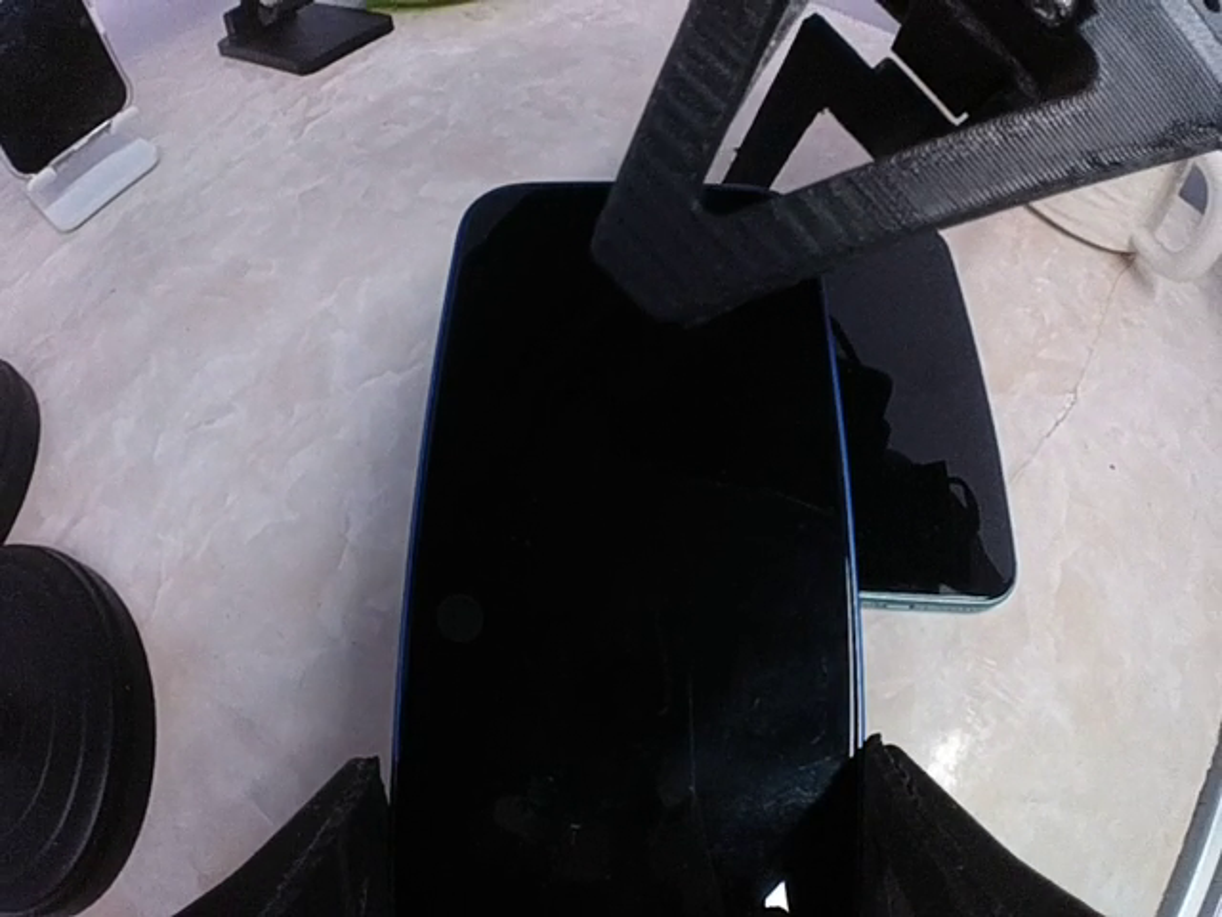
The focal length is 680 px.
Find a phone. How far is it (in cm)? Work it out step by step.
Pixel: (631, 554)
Opposite edges: (411, 549), (850, 549)
Apparent size = 850 - 411 = 439 px
Physical size ≈ 6.9 cm
Distance from the camera = focal length × physical size / apparent size = 680 × 6.9 / 439 = 10.7 cm
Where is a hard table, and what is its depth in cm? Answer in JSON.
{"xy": [249, 325], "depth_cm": 20.8}
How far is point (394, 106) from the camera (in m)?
0.282
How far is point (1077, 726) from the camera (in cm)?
14.2
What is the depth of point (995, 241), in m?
0.241
